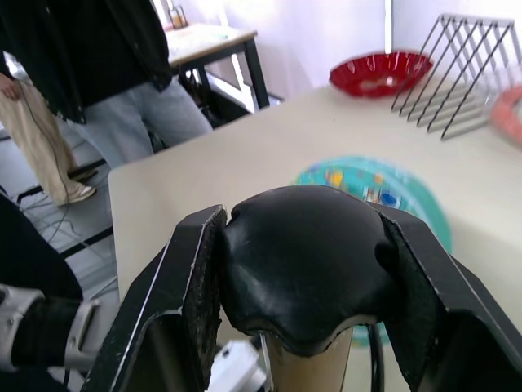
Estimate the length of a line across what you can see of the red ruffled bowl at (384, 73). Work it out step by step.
True span ≈ 22.5 cm
Opposite edges: (331, 82), (431, 67)
Span in pixels = √((431 - 331)² + (82 - 67)²) = 101 px
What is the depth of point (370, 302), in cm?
6.3
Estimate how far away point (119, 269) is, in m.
0.481
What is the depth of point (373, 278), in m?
0.065
